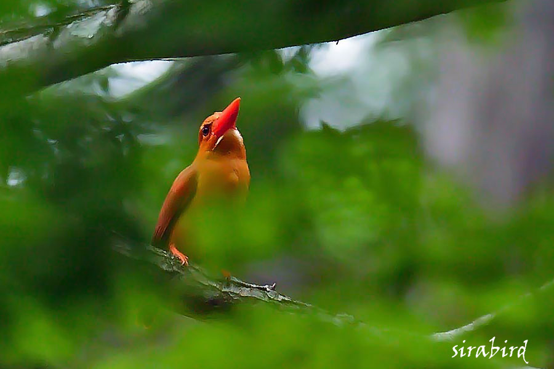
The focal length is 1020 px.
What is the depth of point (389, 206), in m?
0.640
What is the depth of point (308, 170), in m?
0.648
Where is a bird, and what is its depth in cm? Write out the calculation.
Position in the image: (204, 179)
Endpoints: (166, 248), (240, 98)
Apparent span = sqrt((240 - 166)**2 + (248 - 98)**2) = 167 px
Physical span ~ 17.5 cm
Depth = focal length * physical span / apparent span = 1020 * 17.5 / 167 = 106.9 cm
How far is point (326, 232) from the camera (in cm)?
63.9
